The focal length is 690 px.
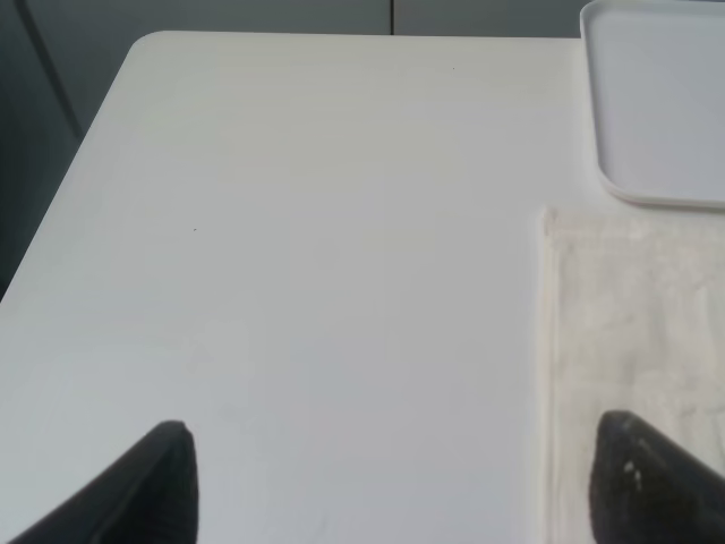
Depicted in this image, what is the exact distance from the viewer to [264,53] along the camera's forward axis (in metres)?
0.62

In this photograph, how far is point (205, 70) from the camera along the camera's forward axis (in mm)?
609

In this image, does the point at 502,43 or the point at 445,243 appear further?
the point at 502,43

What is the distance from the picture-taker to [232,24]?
2.350 ft

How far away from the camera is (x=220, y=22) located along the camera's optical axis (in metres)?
0.72

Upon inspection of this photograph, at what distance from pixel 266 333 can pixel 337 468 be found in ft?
0.33

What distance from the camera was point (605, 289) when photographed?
45.1 cm

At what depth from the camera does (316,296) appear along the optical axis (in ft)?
1.48

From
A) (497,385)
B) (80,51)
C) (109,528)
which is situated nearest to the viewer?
(109,528)

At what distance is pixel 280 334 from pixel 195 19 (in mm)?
432

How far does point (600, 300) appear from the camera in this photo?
1.461 feet

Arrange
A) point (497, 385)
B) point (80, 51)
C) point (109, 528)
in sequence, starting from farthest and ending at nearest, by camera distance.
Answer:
1. point (80, 51)
2. point (497, 385)
3. point (109, 528)

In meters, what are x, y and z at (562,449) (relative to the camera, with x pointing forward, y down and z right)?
(0.382, 0.100, 0.111)

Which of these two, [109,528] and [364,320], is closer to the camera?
[109,528]

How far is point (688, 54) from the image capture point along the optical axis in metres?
0.61

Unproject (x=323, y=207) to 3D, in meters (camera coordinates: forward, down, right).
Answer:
(0.502, -0.044, -0.028)

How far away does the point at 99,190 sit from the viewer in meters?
0.51

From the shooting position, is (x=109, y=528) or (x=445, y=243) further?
(x=445, y=243)

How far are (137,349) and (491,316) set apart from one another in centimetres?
22.2

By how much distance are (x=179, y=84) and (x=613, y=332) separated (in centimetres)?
40.6

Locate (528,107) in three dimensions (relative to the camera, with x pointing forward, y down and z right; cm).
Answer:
(57.3, -13.3, 13.8)

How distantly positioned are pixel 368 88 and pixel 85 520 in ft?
1.79

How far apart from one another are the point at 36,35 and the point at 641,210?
0.66 meters
